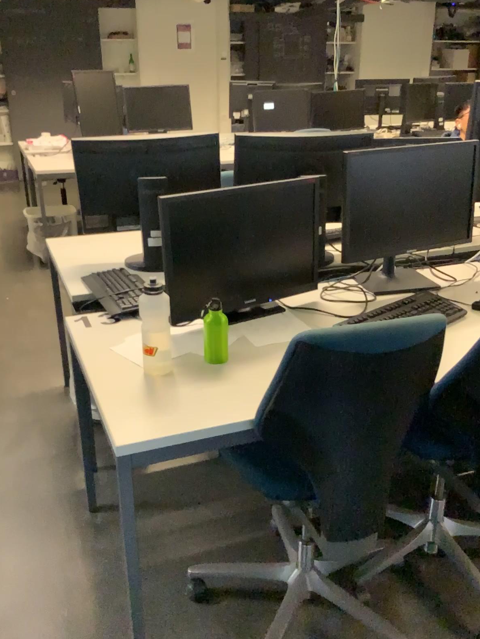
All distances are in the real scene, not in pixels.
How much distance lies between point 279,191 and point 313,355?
867mm

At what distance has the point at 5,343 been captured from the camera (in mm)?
3636

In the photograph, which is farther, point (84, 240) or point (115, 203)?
point (84, 240)

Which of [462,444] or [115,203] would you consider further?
[115,203]

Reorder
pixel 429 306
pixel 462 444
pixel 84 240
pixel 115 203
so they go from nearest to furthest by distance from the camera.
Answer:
pixel 462 444 < pixel 429 306 < pixel 115 203 < pixel 84 240

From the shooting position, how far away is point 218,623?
5.97 ft

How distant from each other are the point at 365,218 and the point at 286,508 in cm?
99

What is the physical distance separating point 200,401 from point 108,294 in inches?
30.1

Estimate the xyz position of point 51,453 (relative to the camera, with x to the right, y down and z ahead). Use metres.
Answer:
(-0.76, 0.54, 2.62)

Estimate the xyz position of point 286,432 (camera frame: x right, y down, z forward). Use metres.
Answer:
(0.10, 0.25, 1.42)

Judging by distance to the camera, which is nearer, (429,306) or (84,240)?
(429,306)

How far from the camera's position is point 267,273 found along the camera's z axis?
206 centimetres

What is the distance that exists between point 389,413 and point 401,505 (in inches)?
39.5

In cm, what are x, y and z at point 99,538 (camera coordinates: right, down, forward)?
(-46, 73, 215)

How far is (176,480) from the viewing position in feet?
7.95

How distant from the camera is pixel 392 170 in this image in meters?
2.16

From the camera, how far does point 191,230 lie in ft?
6.15

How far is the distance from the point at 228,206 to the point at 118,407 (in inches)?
28.4

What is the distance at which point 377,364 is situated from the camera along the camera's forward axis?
4.26 feet

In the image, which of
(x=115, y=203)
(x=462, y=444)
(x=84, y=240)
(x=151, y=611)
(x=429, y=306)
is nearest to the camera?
(x=462, y=444)

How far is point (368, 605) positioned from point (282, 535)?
1.01 feet

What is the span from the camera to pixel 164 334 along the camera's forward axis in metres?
1.76

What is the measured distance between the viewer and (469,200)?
2.35m
